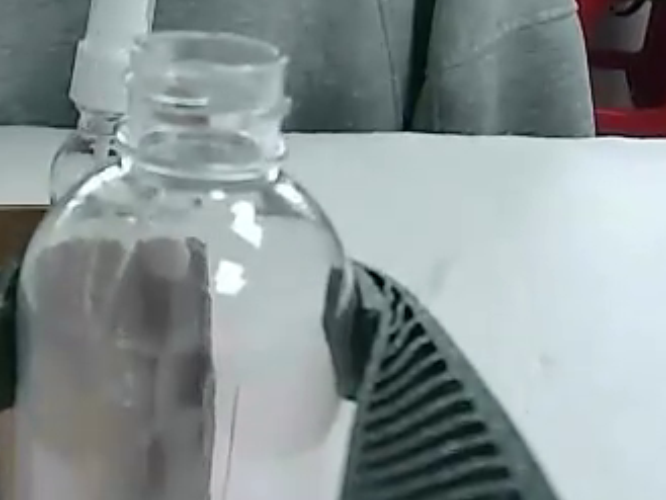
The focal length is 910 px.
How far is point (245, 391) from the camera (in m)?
0.120
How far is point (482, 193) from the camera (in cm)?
45.0
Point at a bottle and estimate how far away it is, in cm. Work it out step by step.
Pixel: (187, 278)
Edges: (20, 335), (326, 340)
Apparent span = √((326 − 20)² + (340 − 335)²) = 306 px
Actual span ≈ 4.1 cm
Distance from the camera = focal length × actual span / apparent span = 910 × 4.1 / 306 = 12.2 cm
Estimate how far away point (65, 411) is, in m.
0.121
